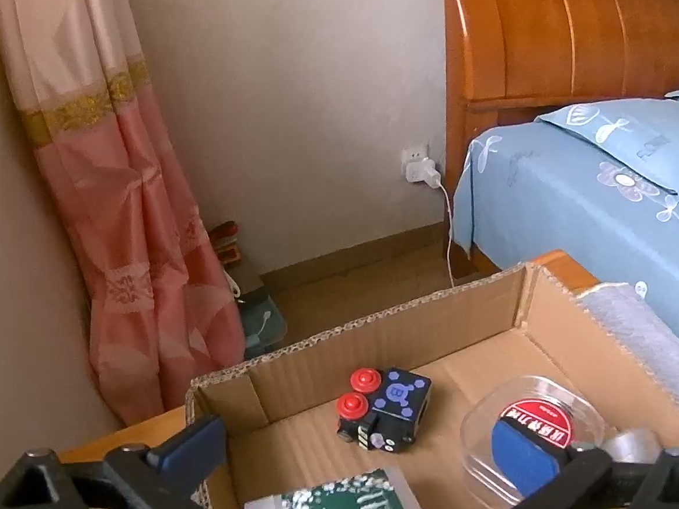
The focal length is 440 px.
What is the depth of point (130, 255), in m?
0.656
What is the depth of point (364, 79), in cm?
96.6
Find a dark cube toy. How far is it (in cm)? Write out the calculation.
Pixel: (378, 417)
Edges: (368, 449), (392, 368)
Apparent size = √((392 − 368)² + (449 − 368)²) = 84 px
True size ≈ 5.3 cm
Distance = focal length × true size / apparent size = 440 × 5.3 / 84 = 27.8 cm
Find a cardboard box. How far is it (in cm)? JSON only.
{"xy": [484, 333], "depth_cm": 32.0}
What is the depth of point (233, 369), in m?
0.247
